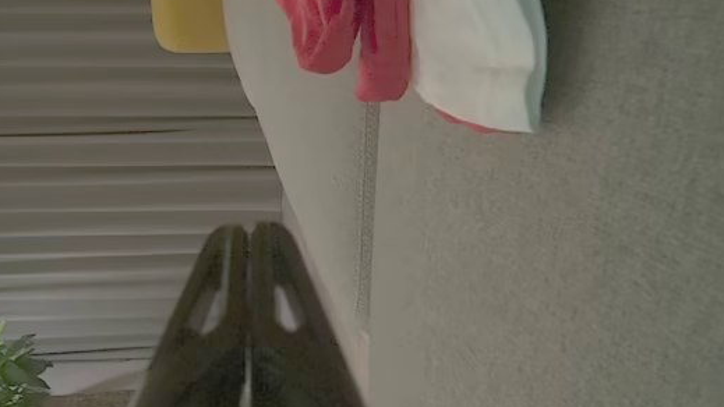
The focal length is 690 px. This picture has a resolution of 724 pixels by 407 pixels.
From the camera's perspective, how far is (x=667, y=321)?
0.593 ft

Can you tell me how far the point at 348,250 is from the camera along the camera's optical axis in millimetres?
726

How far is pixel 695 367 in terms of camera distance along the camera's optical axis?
0.174m

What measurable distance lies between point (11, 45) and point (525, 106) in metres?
3.894

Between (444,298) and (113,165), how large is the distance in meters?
3.826

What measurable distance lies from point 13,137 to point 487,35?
3993mm

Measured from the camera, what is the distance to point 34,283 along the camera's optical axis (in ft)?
13.064

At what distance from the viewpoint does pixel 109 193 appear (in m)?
3.881

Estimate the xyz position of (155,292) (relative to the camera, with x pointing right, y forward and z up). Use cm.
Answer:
(-128.2, 414.6, -55.5)

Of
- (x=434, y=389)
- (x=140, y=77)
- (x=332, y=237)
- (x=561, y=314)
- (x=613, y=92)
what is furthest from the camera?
(x=140, y=77)

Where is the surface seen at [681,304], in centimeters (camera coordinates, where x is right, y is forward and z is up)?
(7.4, 17.6, -2.4)

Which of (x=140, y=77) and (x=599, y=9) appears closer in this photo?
(x=599, y=9)

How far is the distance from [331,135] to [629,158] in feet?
1.772

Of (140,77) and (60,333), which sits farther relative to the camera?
(60,333)

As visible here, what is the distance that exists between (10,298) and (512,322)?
4.391m

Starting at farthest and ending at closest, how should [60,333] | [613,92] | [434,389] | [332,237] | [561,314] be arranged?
1. [60,333]
2. [332,237]
3. [434,389]
4. [561,314]
5. [613,92]

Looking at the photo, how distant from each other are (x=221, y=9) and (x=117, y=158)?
1401 mm

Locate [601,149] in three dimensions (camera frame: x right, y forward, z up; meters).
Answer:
(0.064, 0.200, 0.015)

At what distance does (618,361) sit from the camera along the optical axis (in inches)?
7.80

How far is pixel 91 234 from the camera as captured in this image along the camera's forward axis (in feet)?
12.966

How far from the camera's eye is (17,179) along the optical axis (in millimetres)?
3729

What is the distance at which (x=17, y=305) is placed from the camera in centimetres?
401.6
